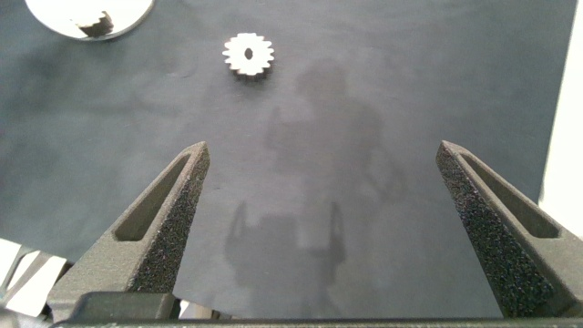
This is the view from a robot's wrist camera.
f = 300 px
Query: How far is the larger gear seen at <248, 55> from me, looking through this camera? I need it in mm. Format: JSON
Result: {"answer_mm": 334}
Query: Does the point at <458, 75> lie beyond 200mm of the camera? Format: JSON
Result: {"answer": true}
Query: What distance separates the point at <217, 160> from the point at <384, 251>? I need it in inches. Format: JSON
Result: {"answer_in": 8.5}
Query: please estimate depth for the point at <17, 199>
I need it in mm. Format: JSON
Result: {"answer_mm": 313}
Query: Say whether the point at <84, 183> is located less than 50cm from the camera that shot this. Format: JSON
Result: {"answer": true}
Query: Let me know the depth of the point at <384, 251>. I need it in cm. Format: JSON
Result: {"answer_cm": 33.3}
